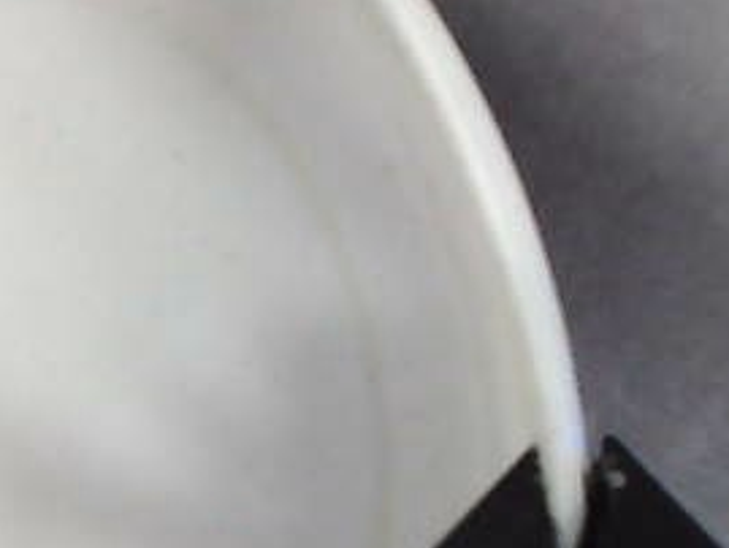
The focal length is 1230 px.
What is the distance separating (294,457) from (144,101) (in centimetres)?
5.3

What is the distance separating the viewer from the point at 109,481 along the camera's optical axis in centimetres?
19.5

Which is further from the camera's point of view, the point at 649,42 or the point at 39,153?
the point at 649,42

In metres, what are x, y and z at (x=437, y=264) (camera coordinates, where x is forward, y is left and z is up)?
(0.147, -0.009, 0.001)

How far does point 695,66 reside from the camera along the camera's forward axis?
1.099ft

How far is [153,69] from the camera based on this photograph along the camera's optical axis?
0.173 meters

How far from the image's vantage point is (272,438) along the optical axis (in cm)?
17.5

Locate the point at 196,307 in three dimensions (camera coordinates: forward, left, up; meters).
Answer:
(0.179, 0.023, -0.005)

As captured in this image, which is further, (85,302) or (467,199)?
(85,302)

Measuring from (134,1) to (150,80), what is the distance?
0.035ft

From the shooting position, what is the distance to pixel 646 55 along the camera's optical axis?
339 mm

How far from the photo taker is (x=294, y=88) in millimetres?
156

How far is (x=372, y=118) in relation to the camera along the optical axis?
14.7cm

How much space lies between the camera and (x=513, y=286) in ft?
0.358

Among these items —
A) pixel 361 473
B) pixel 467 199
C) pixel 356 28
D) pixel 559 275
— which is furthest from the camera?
pixel 559 275

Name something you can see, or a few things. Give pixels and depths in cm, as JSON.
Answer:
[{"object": "yellow plate", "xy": [71, 261], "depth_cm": 19.1}]

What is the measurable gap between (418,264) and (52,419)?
2.99 inches
